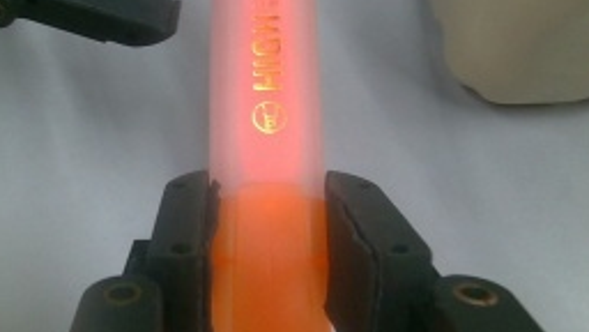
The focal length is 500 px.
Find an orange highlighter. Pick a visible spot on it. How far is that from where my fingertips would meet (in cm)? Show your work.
Where the fingertips would meet: pixel (261, 210), depth ≈ 11.2 cm
Orange highlighter: pixel (272, 330), depth ≈ 7.9 cm
Forward = object depth − fingertip depth = 7.9 − 11.2 = -3.3 cm
Right of the fingertips ≈ -0.1 cm
Down from the fingertips ≈ 1.7 cm
Distance = √(forward² + right² + down²) = √((-3.3)² + (-0.1)² + 1.7²) = 3.7 cm
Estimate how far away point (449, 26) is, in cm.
17.0
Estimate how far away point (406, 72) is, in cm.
18.6
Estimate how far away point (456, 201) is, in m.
0.169
